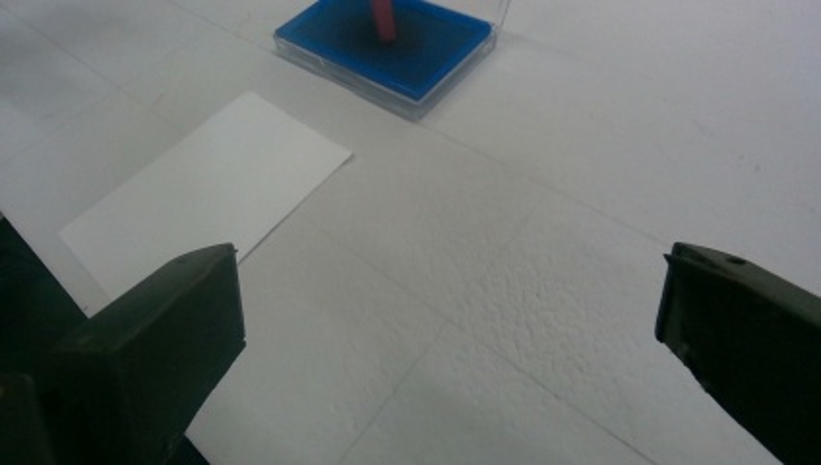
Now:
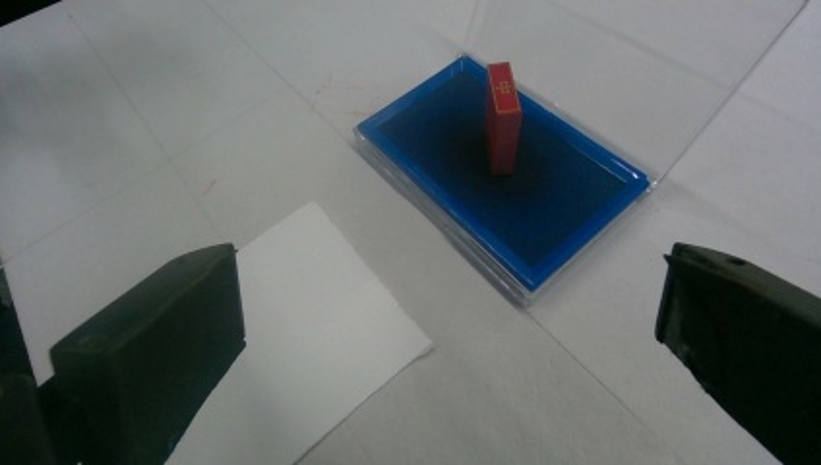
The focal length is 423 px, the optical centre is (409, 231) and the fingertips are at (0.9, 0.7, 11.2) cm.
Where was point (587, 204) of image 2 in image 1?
[451, 46]
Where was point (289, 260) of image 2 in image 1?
[236, 129]
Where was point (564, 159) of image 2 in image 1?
[430, 25]
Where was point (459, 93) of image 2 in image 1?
[350, 1]
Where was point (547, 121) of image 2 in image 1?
[412, 4]
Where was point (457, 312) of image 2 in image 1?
[369, 133]
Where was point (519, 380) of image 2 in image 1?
[419, 161]
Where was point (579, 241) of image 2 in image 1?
[447, 68]
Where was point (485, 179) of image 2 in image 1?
[376, 46]
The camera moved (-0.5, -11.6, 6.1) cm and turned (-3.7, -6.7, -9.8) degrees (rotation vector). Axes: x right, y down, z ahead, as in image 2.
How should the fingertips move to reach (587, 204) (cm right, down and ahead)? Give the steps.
Match in image 1: (451, 46)
Lens distortion: small
Corrected for the turn = (451, 46) rotated by (3.7, 6.7, 9.8) degrees = (539, 23)
Shift in y = 23 - 204 = -181 px
Pixels from centre = 23 - 231 = -208 px
Depth = (focal length * move down - pixels from centre * move ahead) / shift = (423 * (-11.6) - (-208) * 6.1) / (-181) = (-4906.8 - (-1268.8)) / (-181) = -3638 / (-181) = 20.1 cm
Right of the camera = (x - centre x) * depth / focal length = (587 - 409) * 20.1 / 423 = 8.5 cm
Down from the camera = (y - centre y) * depth / focal length = (204 - 231) * 20.1 / 423 = -1.3 cm
Offset = (right, down, depth) - fingertips = (8.5, -1.3, 20.1) - (0.9, 0.7, 11.2) = (7.6, -2.0, 8.9) cm
Between the fingers? no
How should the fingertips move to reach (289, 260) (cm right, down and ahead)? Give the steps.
Match in image 1: (236, 129)
Lens distortion: small
Corrected for the turn = (236, 129) rotated by (3.7, 6.7, 9.8) degrees = (310, 81)
Shift in y = 81 - 260 = -179 px
Pixels from centre = 81 - 231 = -150 px
Depth = (focal length * move down - pixels from centre * move ahead) / shift = (423 * (-11.6) - (-150) * 6.1) / (-179) = (-4906.8 - (-915)) / (-179) = -3991.8 / (-179) = 22.3 cm
Right of the camera = (x - centre x) * depth / focal length = (289 - 409) * 22.3 / 423 = -6.3 cm
Down from the camera = (y - centre y) * depth / focal length = (260 - 231) * 22.3 / 423 = 1.5 cm
Offset = (right, down, depth) - fingertips = (-6.3, 1.5, 22.3) - (0.9, 0.7, 11.2) = (-7.2, 0.8, 11.1) cm
Between the fingers? no
